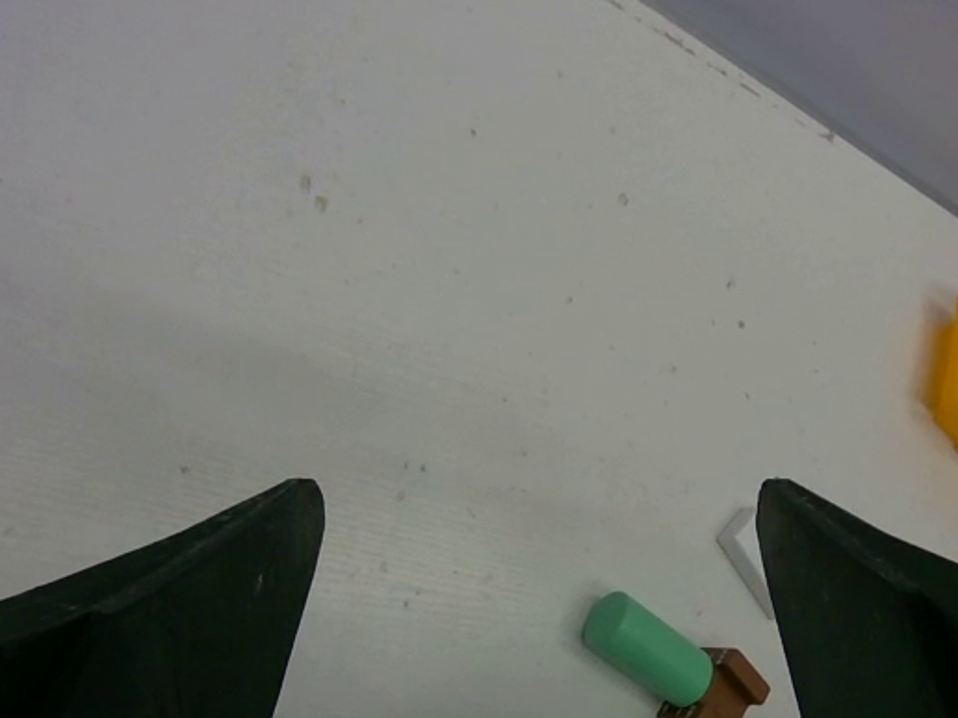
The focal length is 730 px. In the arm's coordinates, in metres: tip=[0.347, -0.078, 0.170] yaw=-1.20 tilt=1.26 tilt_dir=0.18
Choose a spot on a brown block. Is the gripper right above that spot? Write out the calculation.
Brown block: at (715, 700)
Going straight down, the gripper lands at: (326, 603)
Error right in the picture ≈ 0.183 m
Error up in the picture ≈ -0.036 m
Picture right, in the arm's axes = (cos(yaw), sin(yaw)) = (cos(-1.20), sin(-1.20)) = (0.362, -0.932)
Picture up, in the arm's axes = (-sin(yaw), cos(yaw)) = (0.932, 0.362)
Move = error right × picture right + error up × picture up = 0.183 × (0.362, -0.932) + (-0.036) × (0.932, 0.362) = (0.033, -0.184) m
New position = tip + move = (0.347, -0.078) + (0.033, -0.184) = (0.380, -0.262) m
Length of the move = √(0.033² + (-0.184)²) = 0.187 m
Lined up (within 0.02 m)? 0.187 ≥ 0.02, so no
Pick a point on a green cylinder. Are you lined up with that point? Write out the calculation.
Green cylinder: at (647, 646)
Going straight down, the gripper lands at: (326, 603)
Error right in the picture ≈ 0.140 m
Error up in the picture ≈ -0.013 m
Picture right, in the arm's axes = (cos(yaw), sin(yaw)) = (cos(-1.20), sin(-1.20)) = (0.362, -0.932)
Picture up, in the arm's axes = (-sin(yaw), cos(yaw)) = (0.932, 0.362)
Move = error right × picture right + error up × picture up = 0.140 × (0.362, -0.932) + (-0.013) × (0.932, 0.362) = (0.039, -0.135) m
New position = tip + move = (0.347, -0.078) + (0.039, -0.135) = (0.386, -0.213) m
Length of the move = √(0.039² + (-0.135)²) = 0.141 m
Lined up (within 0.02 m)? 0.141 ≥ 0.02, so no
